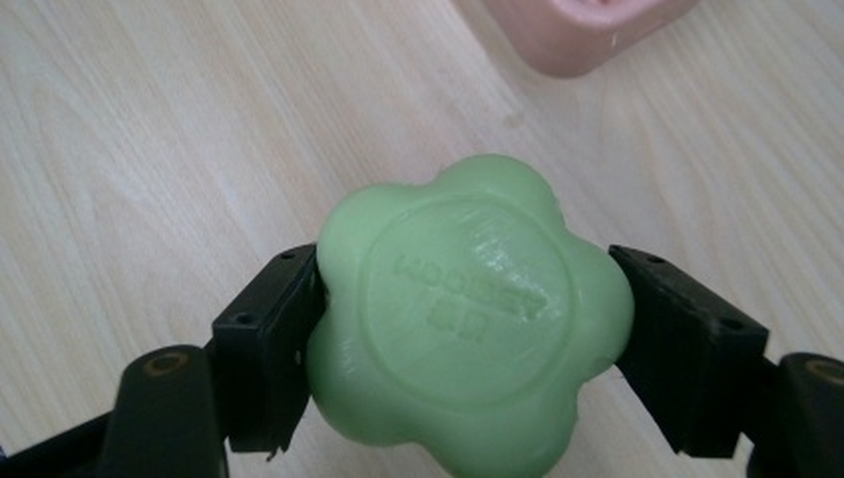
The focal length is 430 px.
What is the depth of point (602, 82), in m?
0.170
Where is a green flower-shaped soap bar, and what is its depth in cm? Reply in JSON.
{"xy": [478, 315], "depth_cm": 7.1}
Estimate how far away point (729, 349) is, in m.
0.064
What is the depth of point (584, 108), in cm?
16.9
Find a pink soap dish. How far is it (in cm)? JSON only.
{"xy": [566, 34], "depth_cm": 14.6}
